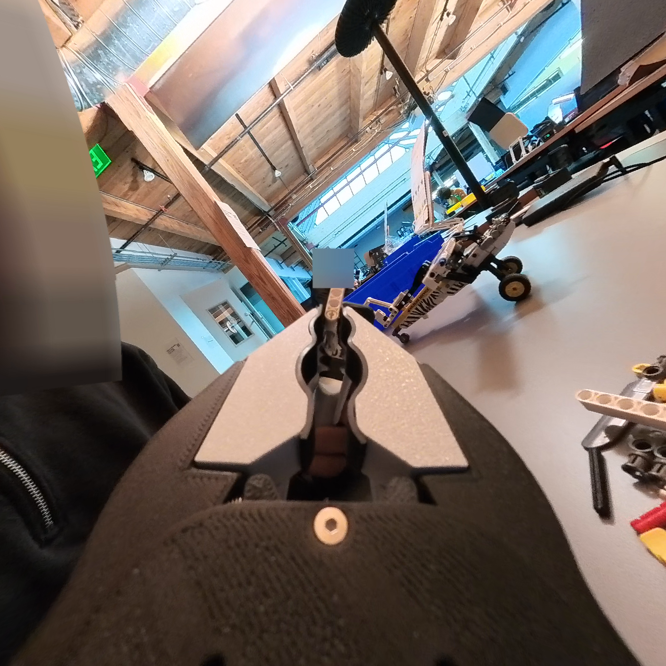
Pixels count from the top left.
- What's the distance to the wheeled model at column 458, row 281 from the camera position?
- Looks like 350 mm.
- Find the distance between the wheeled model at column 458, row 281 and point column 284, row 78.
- About 4420 mm.
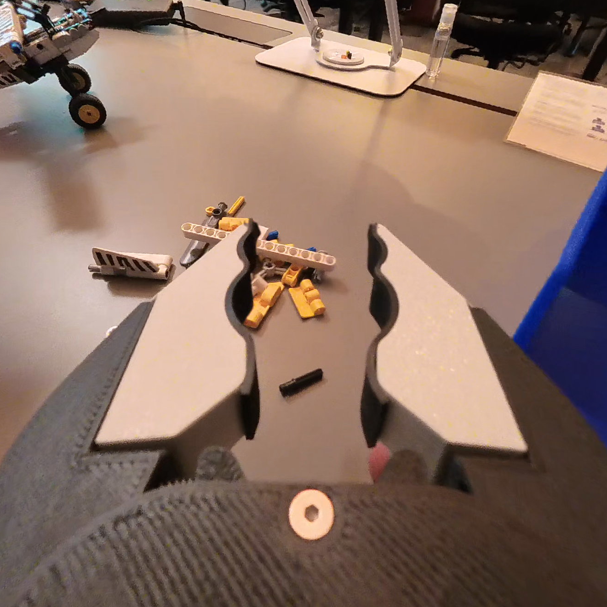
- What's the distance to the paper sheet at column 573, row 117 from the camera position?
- Looks like 428 mm.
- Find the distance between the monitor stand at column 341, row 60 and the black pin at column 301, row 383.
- About 486 mm.
